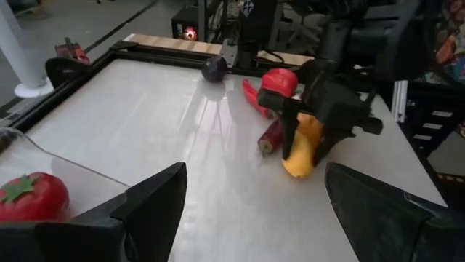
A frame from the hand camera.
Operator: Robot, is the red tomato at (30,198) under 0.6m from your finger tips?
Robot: yes
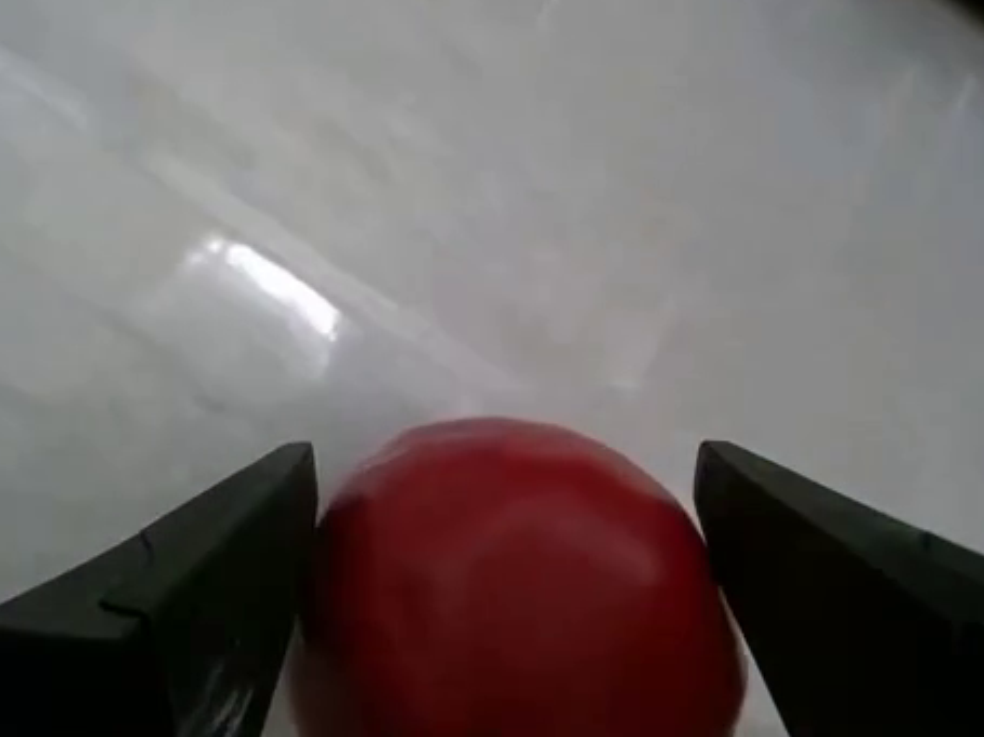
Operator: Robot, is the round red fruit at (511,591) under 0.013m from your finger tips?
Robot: no
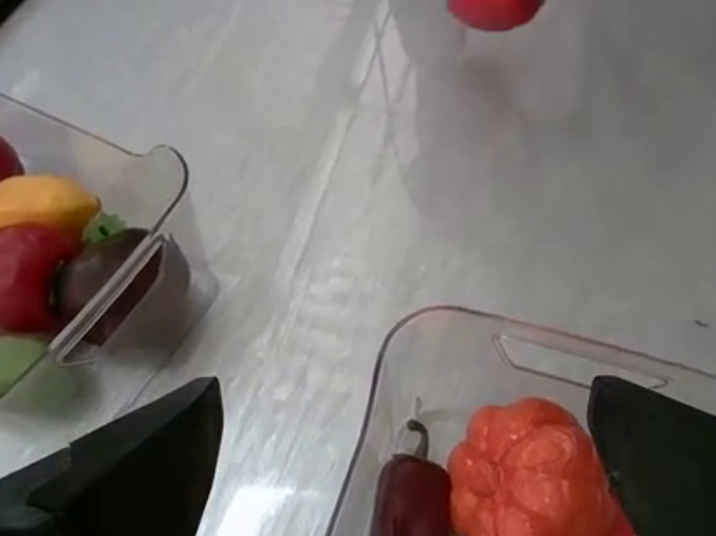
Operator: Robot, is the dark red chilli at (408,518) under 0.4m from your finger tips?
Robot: yes
